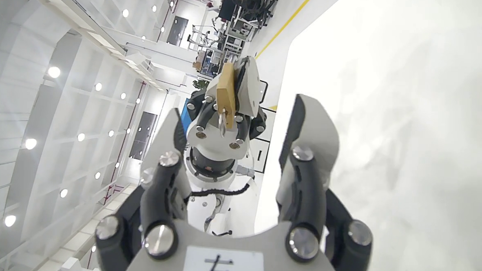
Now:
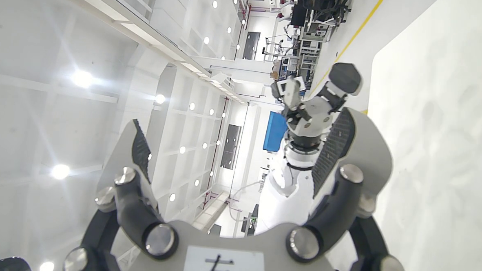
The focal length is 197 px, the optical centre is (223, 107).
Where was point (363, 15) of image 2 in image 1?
[281, 22]
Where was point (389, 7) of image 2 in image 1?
[302, 19]
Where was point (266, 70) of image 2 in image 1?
[189, 59]
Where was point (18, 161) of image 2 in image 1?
out of view
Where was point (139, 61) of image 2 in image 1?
[29, 19]
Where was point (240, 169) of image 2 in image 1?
hidden
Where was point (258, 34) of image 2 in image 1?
[186, 20]
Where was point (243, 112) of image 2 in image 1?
[160, 100]
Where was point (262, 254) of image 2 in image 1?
on the gripper
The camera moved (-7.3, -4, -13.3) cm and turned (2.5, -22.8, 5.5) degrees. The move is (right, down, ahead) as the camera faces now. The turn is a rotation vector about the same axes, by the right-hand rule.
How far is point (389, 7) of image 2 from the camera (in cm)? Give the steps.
In image 1: (302, 19)
Lens distortion: too large to triangulate
Depth by eye ≈ 201.8 cm
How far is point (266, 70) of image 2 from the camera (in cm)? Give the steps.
In image 1: (189, 59)
Lens distortion: small
Corrected for the turn = (189, 59) rotated by (-2.5, 22.8, -5.5) degrees = (264, 67)
Parallax in y = 67 - 70 = -3 px, too small to triangulate
Depth by eye ≈ 469.5 cm
